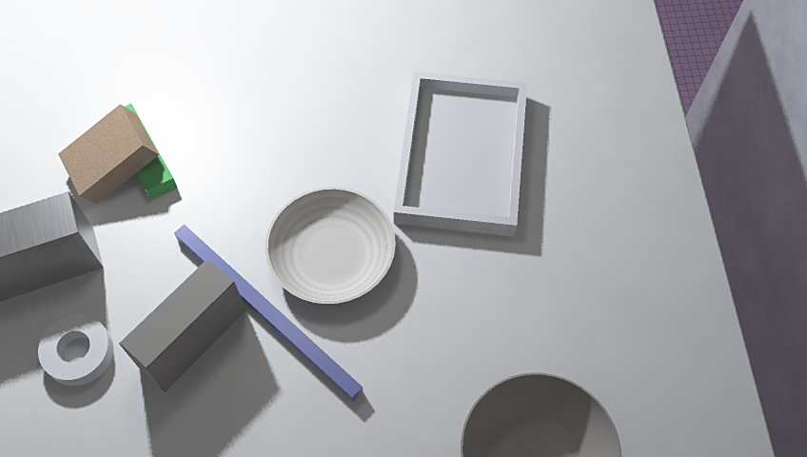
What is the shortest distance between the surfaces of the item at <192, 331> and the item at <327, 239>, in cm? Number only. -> 3.9
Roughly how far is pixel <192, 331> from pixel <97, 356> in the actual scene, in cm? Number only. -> 10.7
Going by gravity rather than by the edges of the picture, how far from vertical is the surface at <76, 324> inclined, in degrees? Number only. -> 90
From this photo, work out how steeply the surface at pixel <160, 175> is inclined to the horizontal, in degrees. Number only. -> 0
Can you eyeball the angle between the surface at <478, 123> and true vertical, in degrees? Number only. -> 90
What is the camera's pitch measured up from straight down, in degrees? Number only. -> 27
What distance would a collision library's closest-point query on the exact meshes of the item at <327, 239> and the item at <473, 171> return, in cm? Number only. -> 0.8
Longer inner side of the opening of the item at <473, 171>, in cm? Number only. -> 16.3
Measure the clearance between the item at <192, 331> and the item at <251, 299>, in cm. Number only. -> 0.5
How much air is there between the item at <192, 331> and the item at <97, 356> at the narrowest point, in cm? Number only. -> 3.0
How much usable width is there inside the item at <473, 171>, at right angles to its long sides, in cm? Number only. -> 11.1
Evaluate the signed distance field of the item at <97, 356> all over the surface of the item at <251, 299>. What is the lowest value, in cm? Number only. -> 11.4
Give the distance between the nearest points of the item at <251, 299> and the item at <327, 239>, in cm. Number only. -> 2.1
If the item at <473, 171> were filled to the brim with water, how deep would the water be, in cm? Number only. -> 1.8
